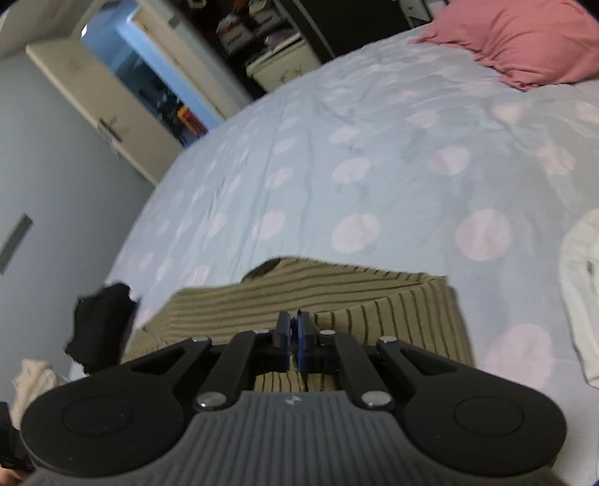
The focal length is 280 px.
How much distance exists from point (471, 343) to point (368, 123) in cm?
49.0

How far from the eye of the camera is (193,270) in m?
0.568

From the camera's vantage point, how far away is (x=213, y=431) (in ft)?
0.151

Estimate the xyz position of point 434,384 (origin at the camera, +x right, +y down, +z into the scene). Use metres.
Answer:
(0.035, 0.032, 0.059)

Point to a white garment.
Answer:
(580, 283)

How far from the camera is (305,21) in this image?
60.64 inches

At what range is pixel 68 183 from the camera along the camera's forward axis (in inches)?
55.44

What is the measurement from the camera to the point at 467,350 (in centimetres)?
20.5

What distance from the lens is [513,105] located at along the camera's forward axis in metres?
0.329

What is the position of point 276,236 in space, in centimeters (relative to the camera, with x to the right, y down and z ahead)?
(-3.0, -3.0, 47.0)

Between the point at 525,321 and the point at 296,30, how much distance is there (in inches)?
89.48

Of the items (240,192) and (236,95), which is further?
(236,95)

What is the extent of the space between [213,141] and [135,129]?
3.782ft

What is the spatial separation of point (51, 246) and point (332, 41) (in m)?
2.371

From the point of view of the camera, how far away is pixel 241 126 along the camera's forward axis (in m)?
1.094

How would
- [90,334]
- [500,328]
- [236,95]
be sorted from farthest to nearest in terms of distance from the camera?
1. [236,95]
2. [90,334]
3. [500,328]

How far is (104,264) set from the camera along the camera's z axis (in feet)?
5.217
